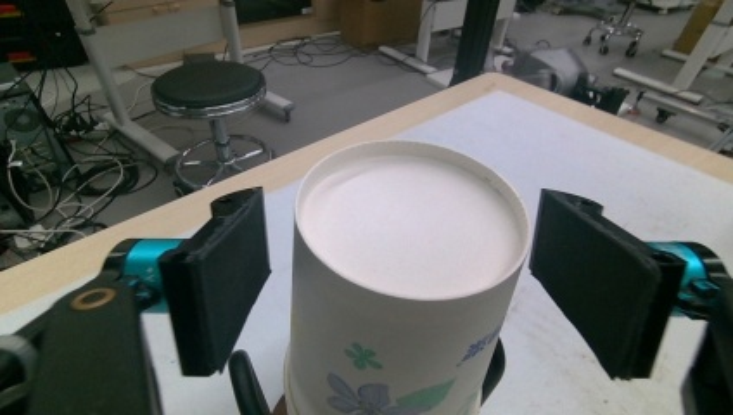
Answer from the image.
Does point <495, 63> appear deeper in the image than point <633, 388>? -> yes
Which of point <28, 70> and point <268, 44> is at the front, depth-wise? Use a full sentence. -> In the comparison between point <28, 70> and point <268, 44>, the closer to the camera is point <28, 70>.
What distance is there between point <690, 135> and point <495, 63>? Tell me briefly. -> Straight-line distance, point <690, 135> to point <495, 63>: 3.5 feet.
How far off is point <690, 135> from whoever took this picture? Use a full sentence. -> The depth at point <690, 135> is 6.0 feet.
